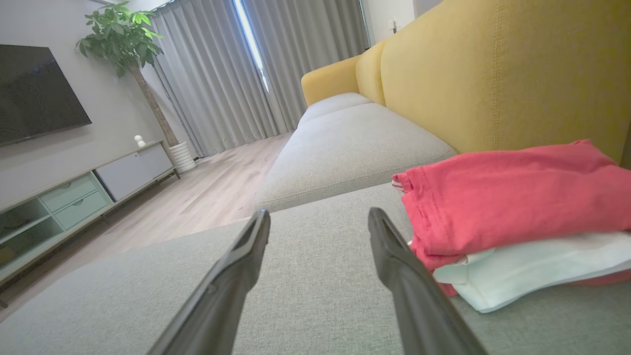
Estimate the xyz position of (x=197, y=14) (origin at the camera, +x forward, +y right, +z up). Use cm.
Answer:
(312.9, -156.9, 241.5)

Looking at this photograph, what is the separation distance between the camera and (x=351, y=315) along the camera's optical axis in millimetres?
207

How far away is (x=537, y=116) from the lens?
45.3 centimetres

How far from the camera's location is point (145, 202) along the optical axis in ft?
7.99

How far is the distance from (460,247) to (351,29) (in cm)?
370.5

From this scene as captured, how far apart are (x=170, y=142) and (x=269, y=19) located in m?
2.06

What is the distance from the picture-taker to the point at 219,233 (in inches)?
17.52

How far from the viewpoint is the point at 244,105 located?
3.60 metres

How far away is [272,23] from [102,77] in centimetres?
210.0

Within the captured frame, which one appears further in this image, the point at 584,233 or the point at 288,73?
the point at 288,73

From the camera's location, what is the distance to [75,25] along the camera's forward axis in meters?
2.34

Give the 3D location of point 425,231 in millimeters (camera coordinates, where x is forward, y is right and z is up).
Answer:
(206, 93, -30)

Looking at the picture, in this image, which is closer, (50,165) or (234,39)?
(50,165)

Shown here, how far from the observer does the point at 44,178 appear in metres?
1.86

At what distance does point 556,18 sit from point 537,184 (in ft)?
1.38

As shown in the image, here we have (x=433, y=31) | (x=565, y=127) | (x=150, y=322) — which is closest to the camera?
(x=150, y=322)

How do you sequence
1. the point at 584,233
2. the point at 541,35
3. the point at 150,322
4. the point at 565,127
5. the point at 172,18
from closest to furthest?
1. the point at 584,233
2. the point at 150,322
3. the point at 541,35
4. the point at 565,127
5. the point at 172,18

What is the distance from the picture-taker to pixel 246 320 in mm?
233

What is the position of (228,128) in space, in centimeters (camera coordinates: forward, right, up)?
(375.9, -135.7, 105.4)

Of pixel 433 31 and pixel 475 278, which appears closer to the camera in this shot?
pixel 475 278

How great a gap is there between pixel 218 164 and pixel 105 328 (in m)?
2.93

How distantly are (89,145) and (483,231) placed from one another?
3186 millimetres

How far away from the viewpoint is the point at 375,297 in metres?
0.22
